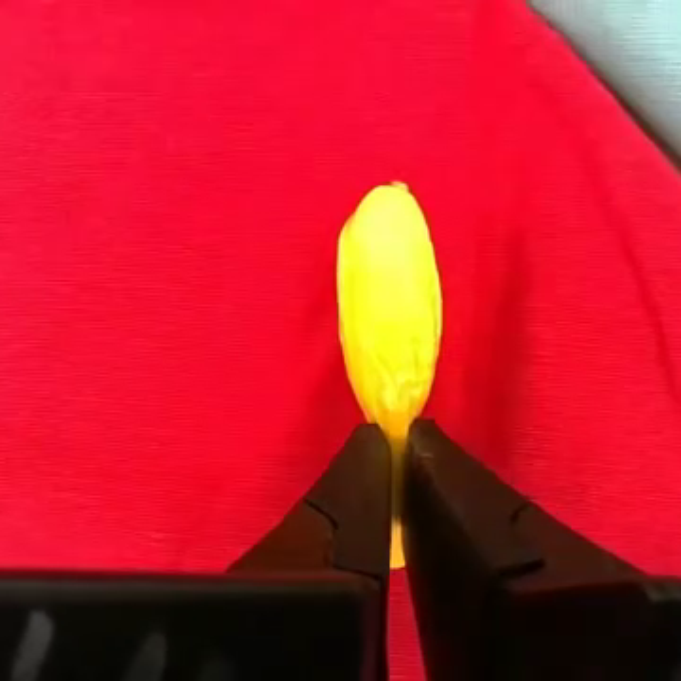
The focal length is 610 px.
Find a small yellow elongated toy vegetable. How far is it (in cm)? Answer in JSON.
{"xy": [386, 277], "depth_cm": 10.3}
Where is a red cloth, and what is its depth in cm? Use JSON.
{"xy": [38, 188], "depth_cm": 11.6}
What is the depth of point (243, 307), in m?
0.111
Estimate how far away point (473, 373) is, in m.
0.109
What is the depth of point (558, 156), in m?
0.113
